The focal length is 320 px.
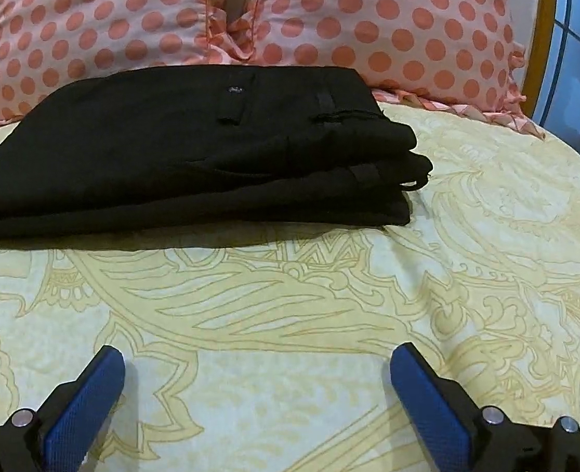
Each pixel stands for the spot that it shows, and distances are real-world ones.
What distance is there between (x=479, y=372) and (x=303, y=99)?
0.220m

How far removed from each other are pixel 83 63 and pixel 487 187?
18.54 inches

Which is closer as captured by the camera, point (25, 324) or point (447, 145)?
point (25, 324)

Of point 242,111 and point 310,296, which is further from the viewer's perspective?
point 242,111

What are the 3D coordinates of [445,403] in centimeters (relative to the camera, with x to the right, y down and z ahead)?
(4.4, 4.5, 7.2)

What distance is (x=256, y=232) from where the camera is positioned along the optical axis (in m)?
0.165

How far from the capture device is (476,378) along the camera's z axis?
0.323ft

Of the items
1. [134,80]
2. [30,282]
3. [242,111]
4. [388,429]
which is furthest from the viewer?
[134,80]

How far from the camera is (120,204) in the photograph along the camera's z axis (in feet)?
0.460

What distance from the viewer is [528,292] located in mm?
141

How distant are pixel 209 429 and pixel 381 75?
0.400 m

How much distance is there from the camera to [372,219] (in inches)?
6.68

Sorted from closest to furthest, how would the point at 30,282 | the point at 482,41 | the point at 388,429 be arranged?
1. the point at 388,429
2. the point at 30,282
3. the point at 482,41

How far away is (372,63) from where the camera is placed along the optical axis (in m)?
0.344

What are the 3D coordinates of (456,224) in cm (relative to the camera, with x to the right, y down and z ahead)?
(10.5, -0.9, 18.2)

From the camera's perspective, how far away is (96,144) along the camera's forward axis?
193 mm

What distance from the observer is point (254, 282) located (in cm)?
14.1

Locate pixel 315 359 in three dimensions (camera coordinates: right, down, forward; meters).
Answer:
(0.010, 0.046, 0.115)

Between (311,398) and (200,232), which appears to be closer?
(311,398)

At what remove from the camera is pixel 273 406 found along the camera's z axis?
0.100 meters

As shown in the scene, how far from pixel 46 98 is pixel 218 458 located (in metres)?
0.376

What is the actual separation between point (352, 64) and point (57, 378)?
0.405m

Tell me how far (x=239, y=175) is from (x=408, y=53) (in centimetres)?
31.8
